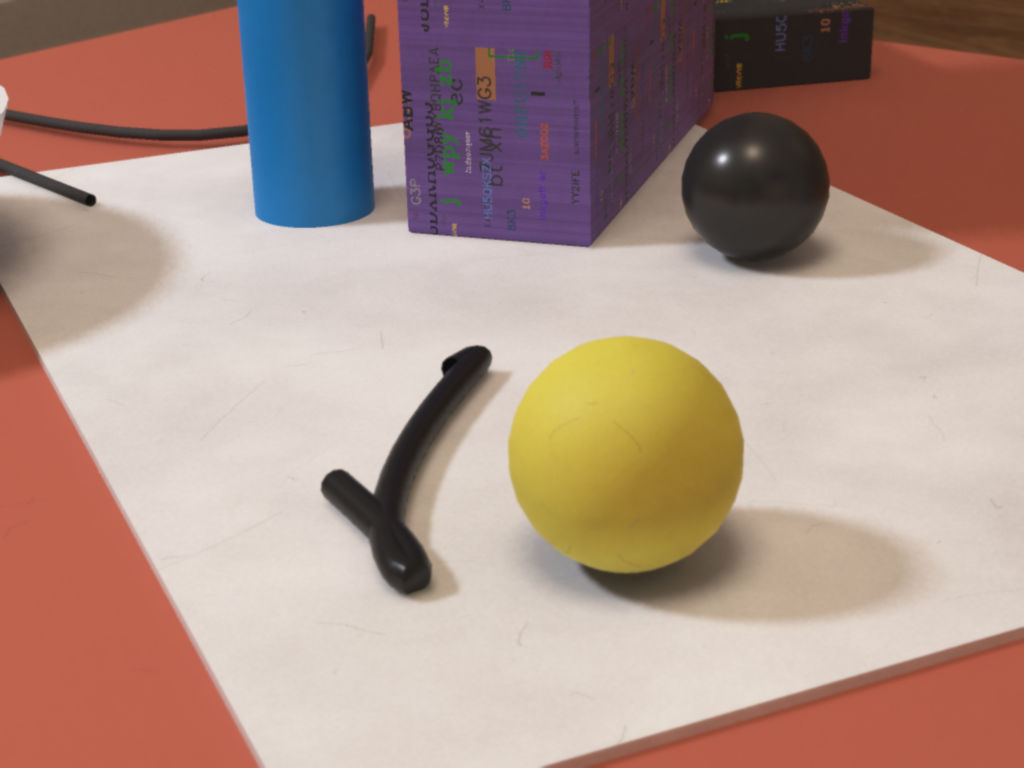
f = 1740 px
The ball at (626, 454) has a depth from the camera of 11.6 inches.
The point at (518, 187) has a depth from the camera of 19.2 inches.
The point at (373, 576) has a depth from the camera of 12.6 inches.
The point at (442, 592) has a depth from the camera of 12.4 inches.
The point at (259, 80) has a depth from the camera of 19.7 inches.
The point at (518, 91) has a depth from the camera of 18.8 inches.
